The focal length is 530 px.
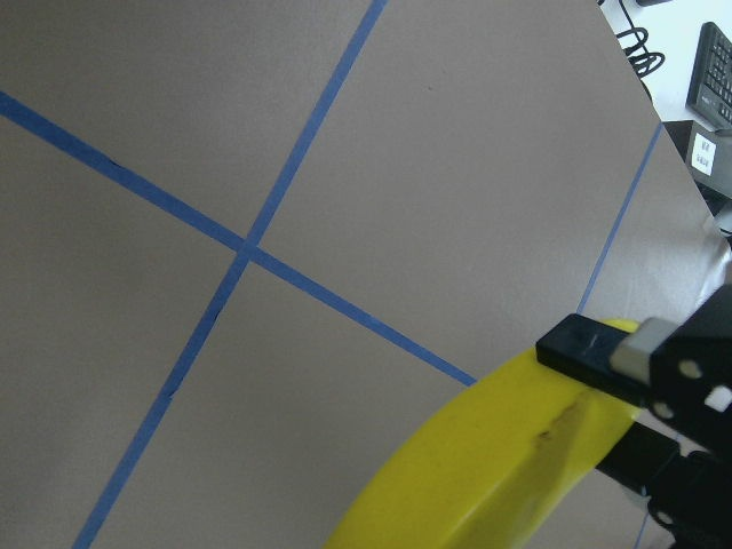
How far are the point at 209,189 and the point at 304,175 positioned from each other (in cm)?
6.9

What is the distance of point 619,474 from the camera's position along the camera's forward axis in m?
0.174

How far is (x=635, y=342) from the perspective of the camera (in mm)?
153

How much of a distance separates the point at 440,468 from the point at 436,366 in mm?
334

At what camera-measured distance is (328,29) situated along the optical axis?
1.191 feet

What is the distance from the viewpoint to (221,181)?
335mm

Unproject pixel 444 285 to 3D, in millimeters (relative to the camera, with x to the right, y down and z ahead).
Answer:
(69, 8, 470)

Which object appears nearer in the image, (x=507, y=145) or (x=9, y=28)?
(x=9, y=28)

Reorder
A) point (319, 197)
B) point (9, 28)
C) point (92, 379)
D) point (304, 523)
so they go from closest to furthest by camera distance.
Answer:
1. point (9, 28)
2. point (92, 379)
3. point (319, 197)
4. point (304, 523)

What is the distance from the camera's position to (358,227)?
0.405m

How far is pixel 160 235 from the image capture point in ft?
1.041

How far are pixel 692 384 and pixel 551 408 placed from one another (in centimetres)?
3.8

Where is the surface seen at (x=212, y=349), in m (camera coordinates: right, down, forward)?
(-0.101, 0.048, 0.348)

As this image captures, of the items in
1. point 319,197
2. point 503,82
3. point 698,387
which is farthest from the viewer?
point 503,82

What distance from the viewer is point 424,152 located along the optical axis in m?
0.432

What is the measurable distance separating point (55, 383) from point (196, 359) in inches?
3.13

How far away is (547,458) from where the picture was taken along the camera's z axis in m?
0.156

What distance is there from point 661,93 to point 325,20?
70.5cm

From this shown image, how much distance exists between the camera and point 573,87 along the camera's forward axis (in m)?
0.538

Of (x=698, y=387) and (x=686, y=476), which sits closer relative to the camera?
(x=698, y=387)

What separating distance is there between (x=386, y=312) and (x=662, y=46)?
70.9 cm

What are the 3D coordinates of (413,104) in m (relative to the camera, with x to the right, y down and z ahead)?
(0.037, -0.136, 0.418)

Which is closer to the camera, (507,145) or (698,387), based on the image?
(698,387)
